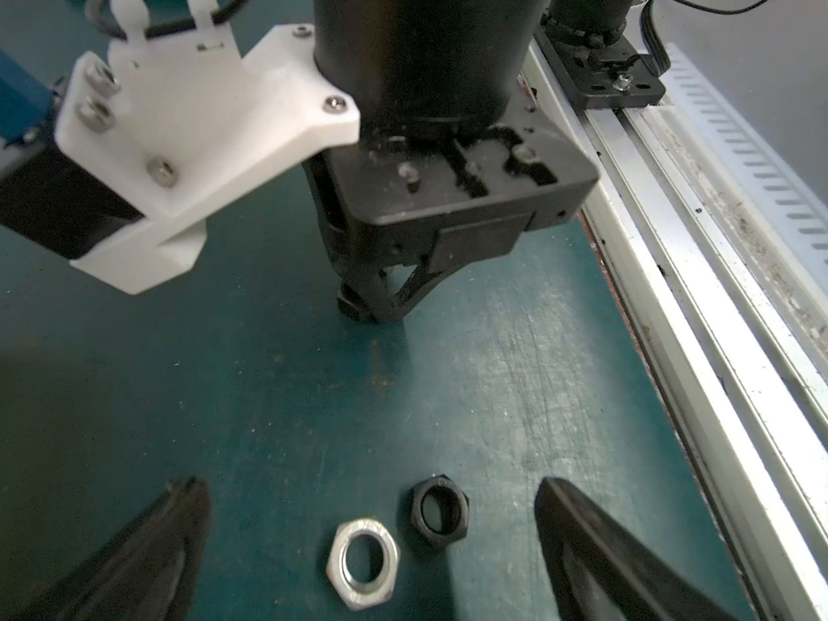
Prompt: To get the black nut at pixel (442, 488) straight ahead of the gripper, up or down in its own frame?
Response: down

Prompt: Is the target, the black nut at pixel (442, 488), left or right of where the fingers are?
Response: right

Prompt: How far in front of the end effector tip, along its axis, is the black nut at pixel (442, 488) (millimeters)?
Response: 26

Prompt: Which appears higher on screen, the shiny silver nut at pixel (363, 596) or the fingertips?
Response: the fingertips

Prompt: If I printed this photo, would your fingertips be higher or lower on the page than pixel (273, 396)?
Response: lower

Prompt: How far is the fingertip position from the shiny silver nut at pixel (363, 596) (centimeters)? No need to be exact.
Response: 5

